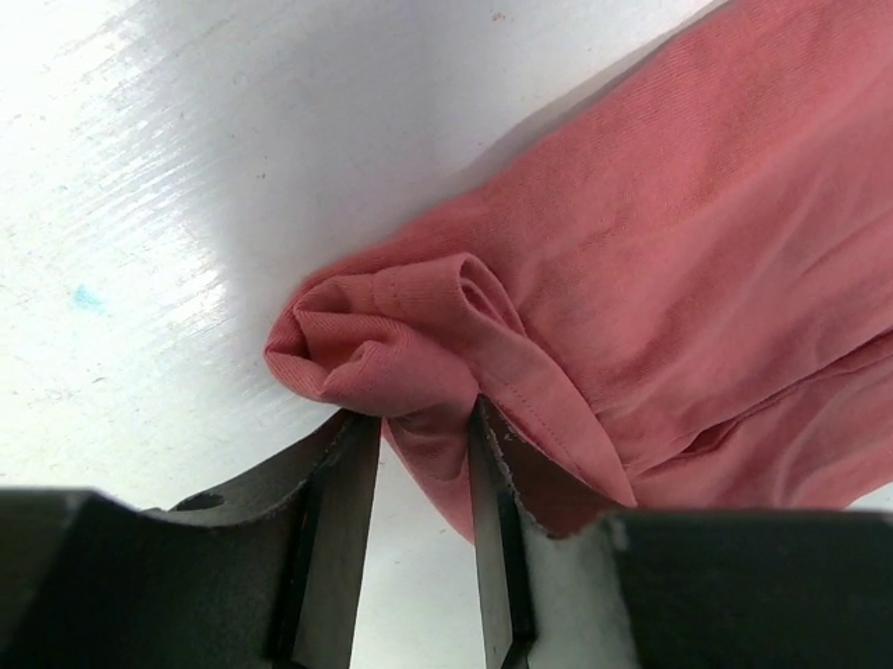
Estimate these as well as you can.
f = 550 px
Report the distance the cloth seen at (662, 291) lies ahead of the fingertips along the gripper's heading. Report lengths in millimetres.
The cloth seen at (662, 291) lies ahead of the gripper tips, along the gripper axis, by 24 mm.
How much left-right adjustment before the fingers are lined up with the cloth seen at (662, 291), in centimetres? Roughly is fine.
The lateral shift required before the jaws line up with the cloth seen at (662, 291) is 7 cm to the right.
